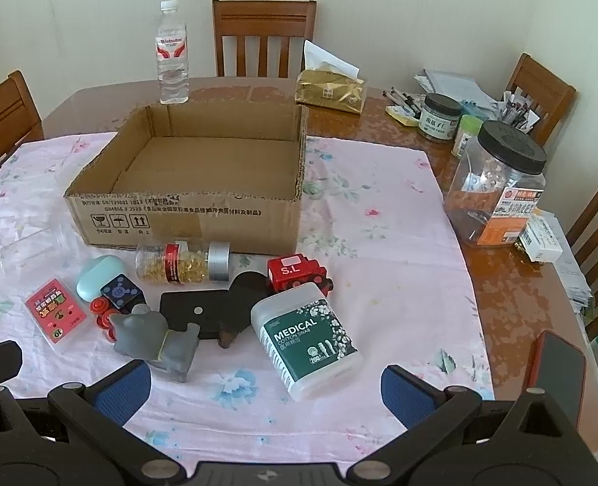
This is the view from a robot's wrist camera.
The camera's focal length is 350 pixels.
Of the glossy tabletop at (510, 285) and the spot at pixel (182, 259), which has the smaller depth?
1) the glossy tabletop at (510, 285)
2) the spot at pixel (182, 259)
2
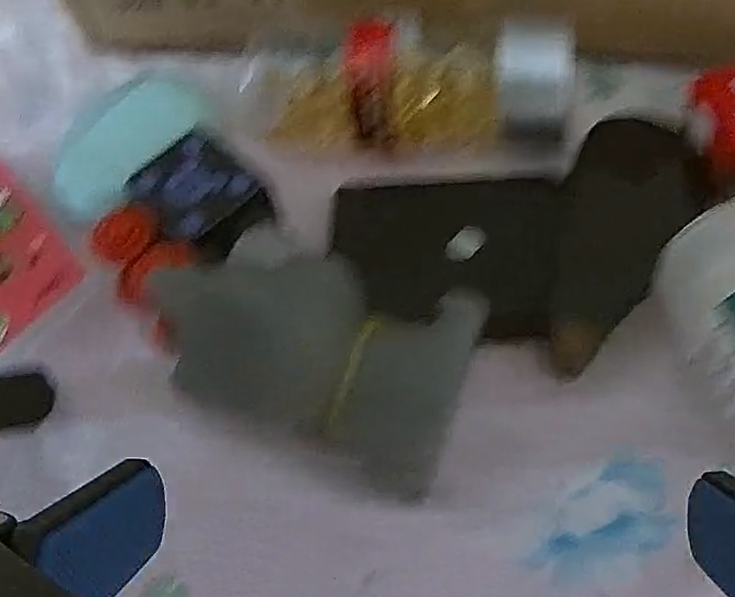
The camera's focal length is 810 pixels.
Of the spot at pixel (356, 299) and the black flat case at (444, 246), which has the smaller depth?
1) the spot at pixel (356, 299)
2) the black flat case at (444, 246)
1
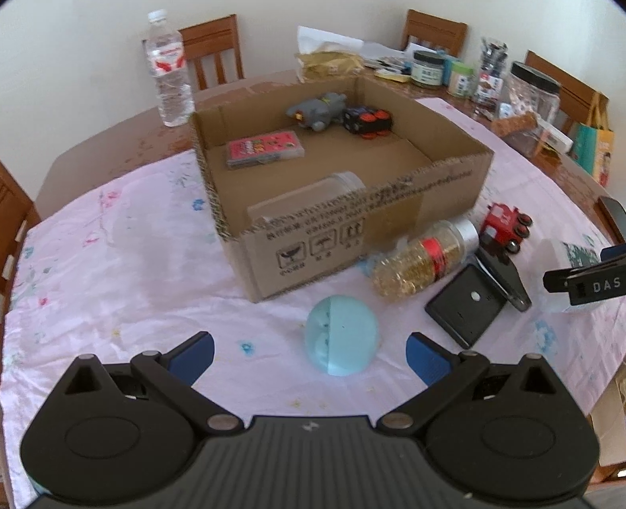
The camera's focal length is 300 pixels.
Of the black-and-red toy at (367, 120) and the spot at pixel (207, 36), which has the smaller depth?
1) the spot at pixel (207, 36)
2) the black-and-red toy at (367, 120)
2
